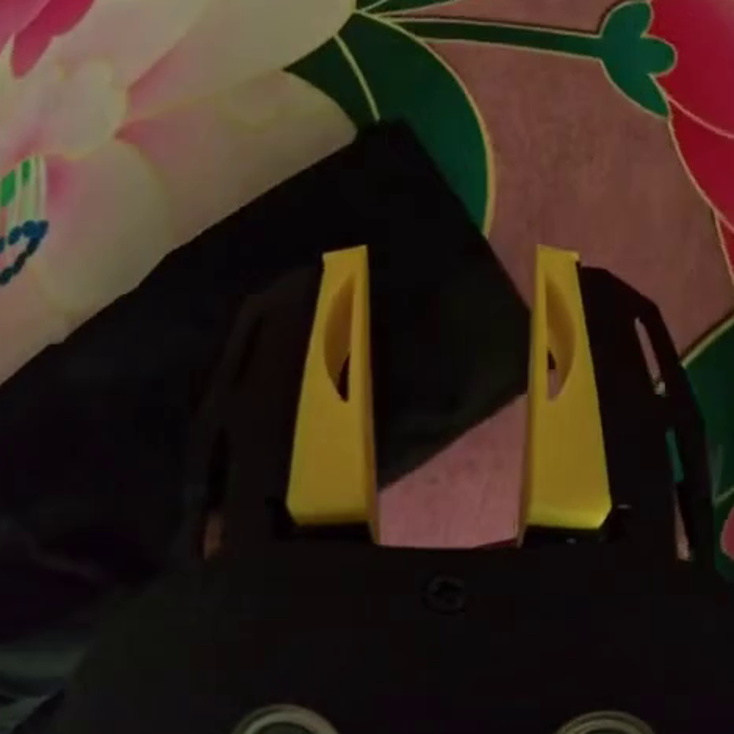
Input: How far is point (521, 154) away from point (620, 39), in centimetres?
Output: About 14.6 centimetres.
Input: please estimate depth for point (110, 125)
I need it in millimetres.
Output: About 311 millimetres.
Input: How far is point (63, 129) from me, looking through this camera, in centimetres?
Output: About 32.2 centimetres.
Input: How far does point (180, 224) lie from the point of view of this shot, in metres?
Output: About 0.295 metres.
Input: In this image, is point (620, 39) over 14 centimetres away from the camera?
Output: Yep.
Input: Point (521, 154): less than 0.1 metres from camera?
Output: Nope.
